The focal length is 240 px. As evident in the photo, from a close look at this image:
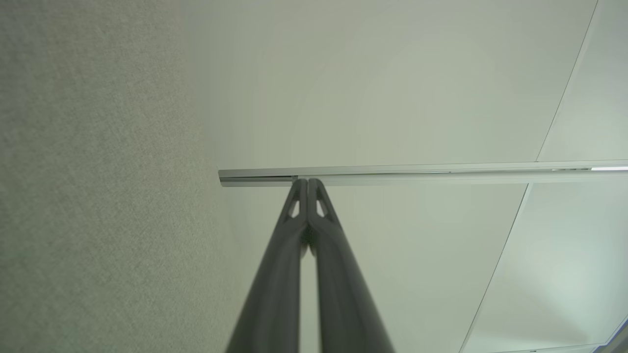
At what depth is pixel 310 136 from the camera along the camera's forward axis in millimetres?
706

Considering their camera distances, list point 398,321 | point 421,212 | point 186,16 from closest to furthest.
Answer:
point 186,16, point 421,212, point 398,321

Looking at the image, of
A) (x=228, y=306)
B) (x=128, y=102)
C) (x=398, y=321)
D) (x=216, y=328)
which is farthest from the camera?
(x=398, y=321)

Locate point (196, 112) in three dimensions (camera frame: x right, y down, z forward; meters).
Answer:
(-0.160, -0.078, 0.328)

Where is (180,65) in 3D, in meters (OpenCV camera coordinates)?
(-0.163, -0.128, 0.293)

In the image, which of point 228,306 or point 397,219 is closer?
point 228,306

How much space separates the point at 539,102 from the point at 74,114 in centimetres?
95.1

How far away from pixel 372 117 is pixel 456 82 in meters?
0.238

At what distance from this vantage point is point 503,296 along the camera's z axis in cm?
92.4

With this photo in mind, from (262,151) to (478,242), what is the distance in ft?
2.690

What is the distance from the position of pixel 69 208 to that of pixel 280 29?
58.4 centimetres

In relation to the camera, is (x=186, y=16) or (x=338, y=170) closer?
(x=186, y=16)

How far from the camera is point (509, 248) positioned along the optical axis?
831 millimetres

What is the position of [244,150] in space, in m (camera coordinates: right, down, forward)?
(-0.208, -0.059, 0.727)

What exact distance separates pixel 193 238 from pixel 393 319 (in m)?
1.021

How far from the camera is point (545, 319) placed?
3.183 feet

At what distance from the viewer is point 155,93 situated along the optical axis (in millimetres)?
240

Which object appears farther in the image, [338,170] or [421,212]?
[421,212]

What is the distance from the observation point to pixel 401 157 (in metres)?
0.728

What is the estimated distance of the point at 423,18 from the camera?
579mm

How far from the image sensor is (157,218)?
0.770ft

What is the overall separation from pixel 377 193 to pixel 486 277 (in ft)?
1.940

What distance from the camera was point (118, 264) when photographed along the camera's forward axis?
0.613 feet
